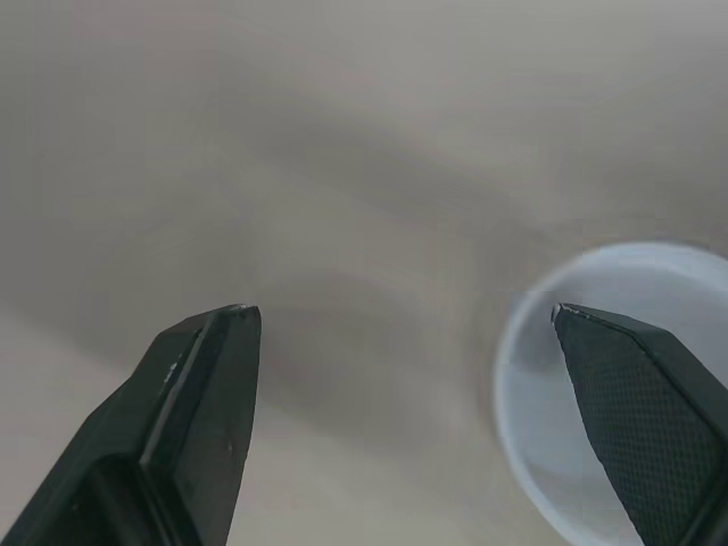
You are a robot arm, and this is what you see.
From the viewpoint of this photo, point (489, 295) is eleven centimetres away.
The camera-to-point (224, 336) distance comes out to eight centimetres.
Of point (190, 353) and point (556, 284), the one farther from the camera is point (556, 284).
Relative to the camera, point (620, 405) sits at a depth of eight centimetres.
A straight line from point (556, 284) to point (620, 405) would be four centimetres long.
